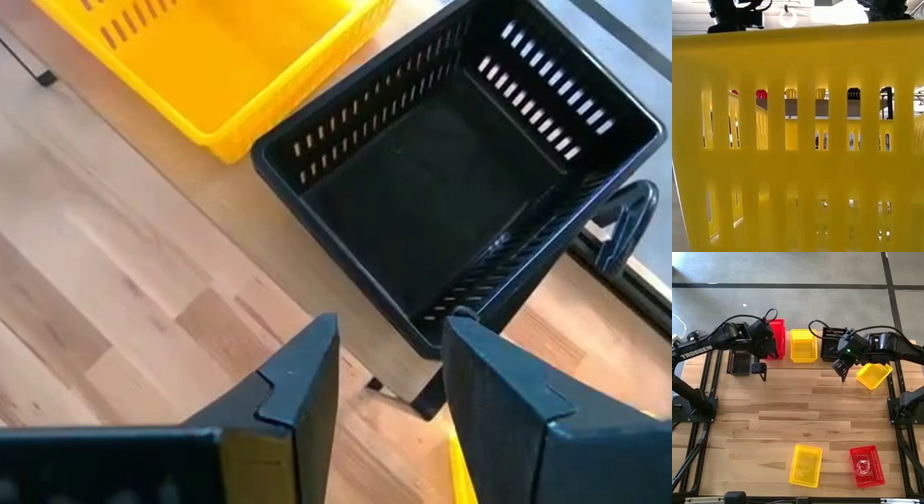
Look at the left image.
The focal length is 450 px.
The left-right offset of the black basket at (457,167) with respect to the end effector is 50 mm right.
According to the wrist camera, the black basket at (457,167) sits relative to the claw's center line at 11 mm up.
